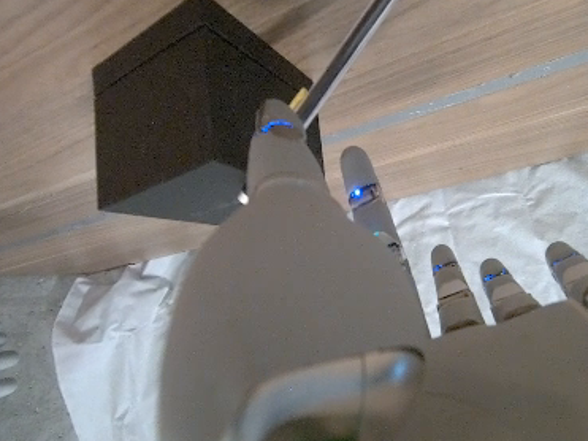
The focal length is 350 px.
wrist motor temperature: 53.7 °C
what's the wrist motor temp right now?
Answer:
The wrist motor is at 53.7 °C.
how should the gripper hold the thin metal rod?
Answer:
gently pinch it between fingertips
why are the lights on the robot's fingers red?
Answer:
They aren't red, the lights on the fingers are blue.
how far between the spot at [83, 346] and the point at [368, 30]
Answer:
825 mm
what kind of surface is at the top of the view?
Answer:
wood-grain surface
